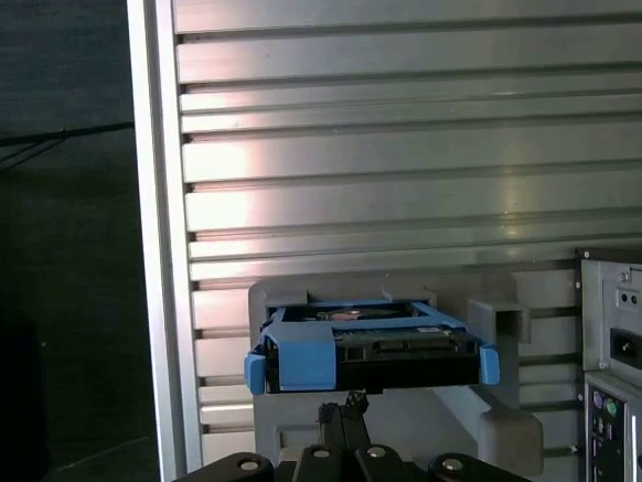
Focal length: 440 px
[INFO] less depth (the surface at (18, 99) vs the surface at (218, 129)): surface at (218, 129)
[INFO] less depth (the surface at (54, 378) vs the surface at (587, 271)): surface at (587, 271)
[INFO] less depth (the surface at (96, 217) vs the surface at (161, 402)): surface at (161, 402)
[INFO] sensor-to-surface at (153, 352) distance (inches): 13.9
[INFO] direct distance the surface at (153, 352)–the surface at (218, 129) (inches): 7.5
